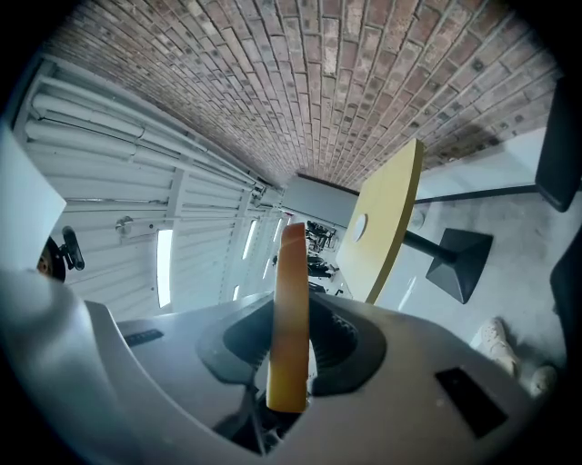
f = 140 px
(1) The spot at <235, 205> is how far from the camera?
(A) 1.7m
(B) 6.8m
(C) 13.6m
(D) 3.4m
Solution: D
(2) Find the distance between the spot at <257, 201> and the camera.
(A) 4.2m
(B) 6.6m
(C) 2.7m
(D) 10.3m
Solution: A
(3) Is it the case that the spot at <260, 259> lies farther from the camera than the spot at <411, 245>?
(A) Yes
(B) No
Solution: A
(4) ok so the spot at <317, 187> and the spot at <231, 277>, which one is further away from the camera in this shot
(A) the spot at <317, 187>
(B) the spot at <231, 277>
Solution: B
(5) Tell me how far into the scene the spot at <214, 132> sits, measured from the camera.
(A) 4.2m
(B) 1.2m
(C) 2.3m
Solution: B
